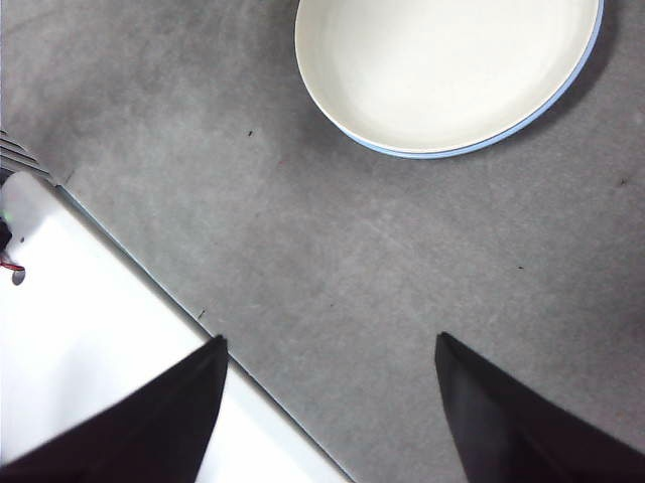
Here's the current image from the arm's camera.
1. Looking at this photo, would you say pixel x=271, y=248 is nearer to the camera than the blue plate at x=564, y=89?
No.
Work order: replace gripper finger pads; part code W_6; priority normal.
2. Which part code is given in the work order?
The part code given in the work order is W_6.
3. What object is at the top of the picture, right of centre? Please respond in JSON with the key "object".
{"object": "shallow oval dish"}
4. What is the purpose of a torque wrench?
A torque wrench is used to tighten a fastener to a specified torque.
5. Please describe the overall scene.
The view looks down on a mottled grey surface, on which a shallow off-white dish with a blue outer side rests, partly out of frame. A bright white area with a few small dark and red details lies along the left side. Two dark gripper fingers reach in from the bottom edge.
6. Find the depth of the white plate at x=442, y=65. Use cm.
32.9 centimeters.
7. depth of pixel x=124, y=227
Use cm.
42.1 centimeters.
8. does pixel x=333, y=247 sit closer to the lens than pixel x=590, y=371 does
No.
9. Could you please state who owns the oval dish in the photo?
The photo does not show who owns the dish, so I cannot tell.
